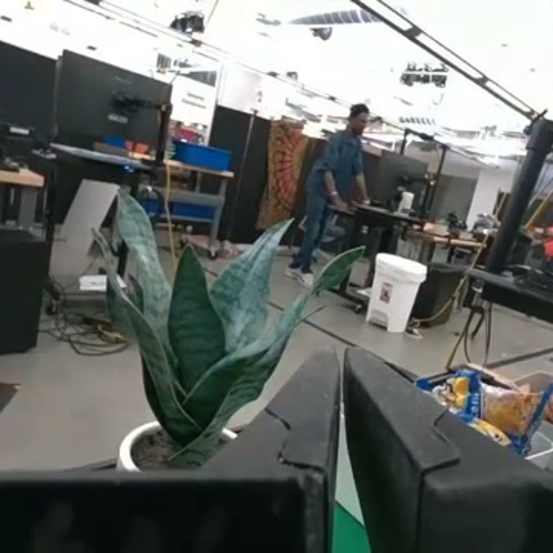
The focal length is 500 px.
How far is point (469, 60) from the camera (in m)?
5.12
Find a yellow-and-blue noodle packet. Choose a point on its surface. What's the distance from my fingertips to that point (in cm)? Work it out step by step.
Where the fingertips would meet: at (342, 368), depth ≈ 11.0 cm
Yellow-and-blue noodle packet: at (501, 412), depth ≈ 47.7 cm
Ahead = object depth - fingertip depth = 47.7 - 11.0 = 36.7 cm
Right of the fingertips ≈ 18.8 cm
Down from the fingertips ≈ 10.8 cm
Straight-line distance = sqrt(ahead^2 + right^2 + down^2) = sqrt(36.7^2 + 18.8^2 + 10.8^2) = 42.6 cm
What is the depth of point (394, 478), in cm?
6.9
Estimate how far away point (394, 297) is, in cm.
421.5
